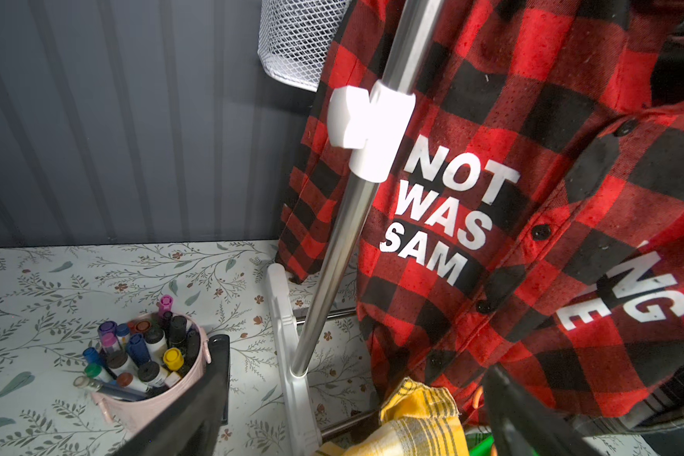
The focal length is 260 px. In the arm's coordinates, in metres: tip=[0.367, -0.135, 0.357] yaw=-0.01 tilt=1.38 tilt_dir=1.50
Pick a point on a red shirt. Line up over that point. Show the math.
Red shirt: pixel (549, 194)
Where the gripper would land: below the picture
Error right in the picture ≈ 0.153 m
Error up in the picture ≈ 0.137 m
Picture right, in the arm's axes = (cos(yaw), sin(yaw)) = (cos(-0.01), sin(-0.01)) = (1.000, -0.010)
Picture up, in the arm's axes = (-sin(yaw), cos(yaw)) = (0.010, 1.000)
Move = error right × picture right + error up × picture up = 0.153 × (1.000, -0.010) + 0.137 × (0.010, 1.000) = (0.154, 0.135) m
New position = tip + move = (0.367, -0.135) + (0.154, 0.135) = (0.521, 0.000) m
Length of the move = √(0.154² + 0.135²) = 0.205 m
Lined up before the move (within 0.02 m)? 0.205 ≥ 0.02, so no
